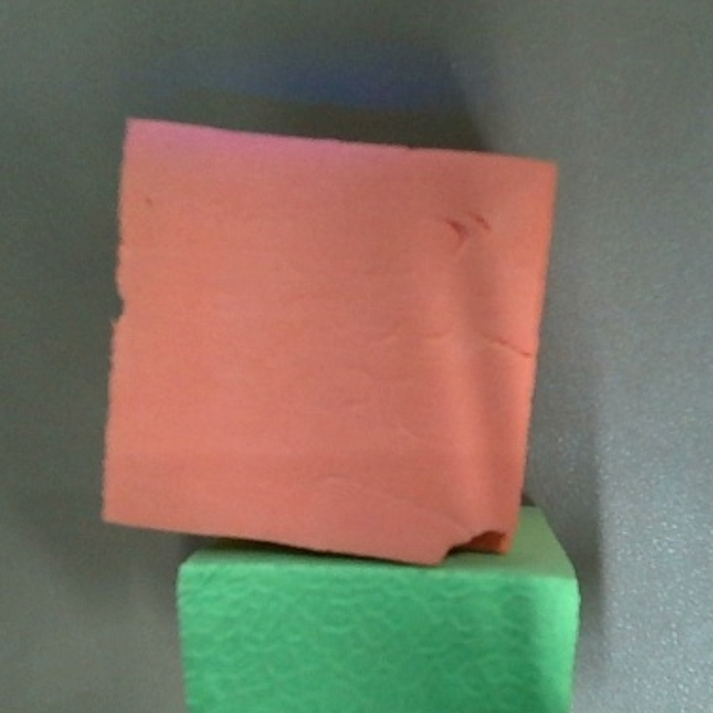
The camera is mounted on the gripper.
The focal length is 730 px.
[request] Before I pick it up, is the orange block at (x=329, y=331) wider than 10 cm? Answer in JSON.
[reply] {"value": false}
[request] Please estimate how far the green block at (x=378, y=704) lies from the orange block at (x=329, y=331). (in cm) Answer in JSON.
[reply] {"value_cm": 5.4}
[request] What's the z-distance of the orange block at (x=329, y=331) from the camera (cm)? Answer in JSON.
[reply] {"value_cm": 10.1}
